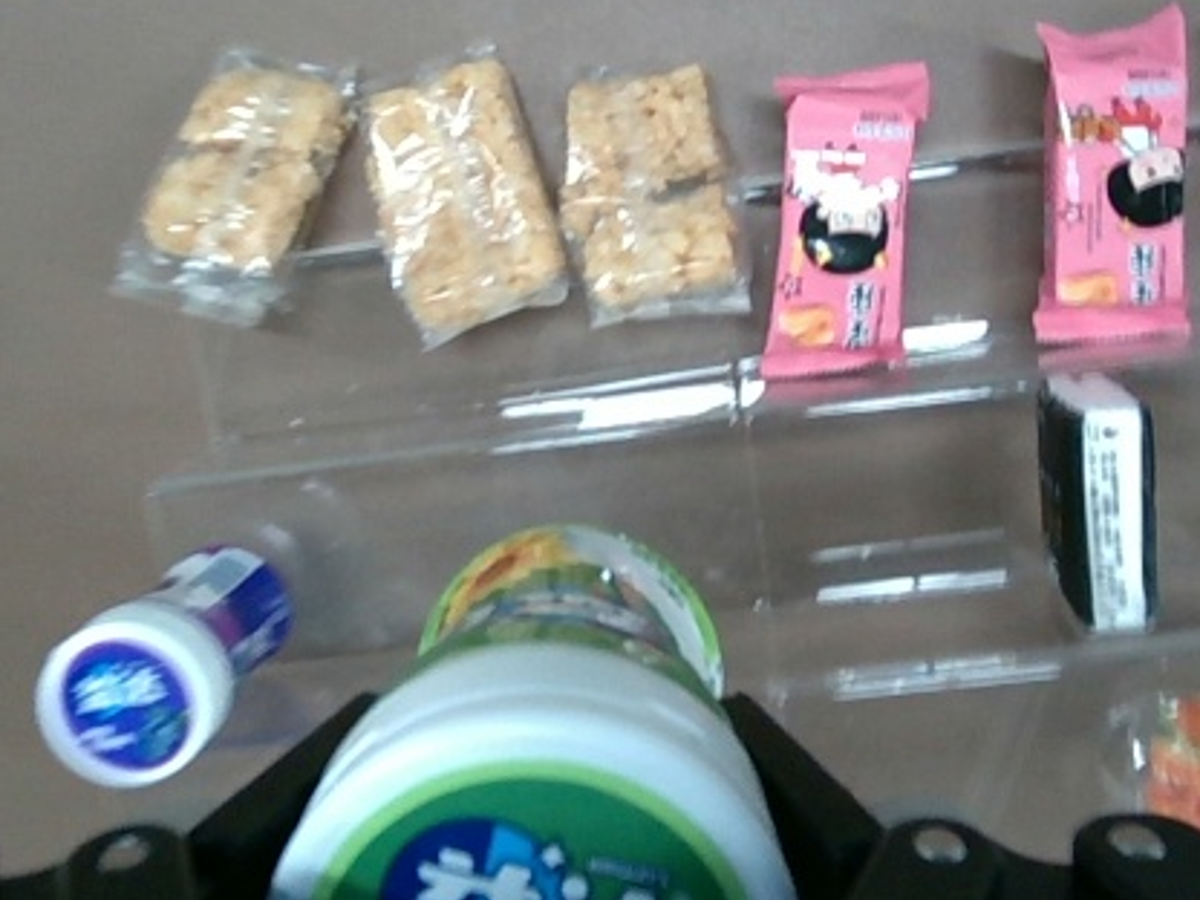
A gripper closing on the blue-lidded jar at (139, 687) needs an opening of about 51 mm.
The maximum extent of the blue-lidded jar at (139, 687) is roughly 95 mm.
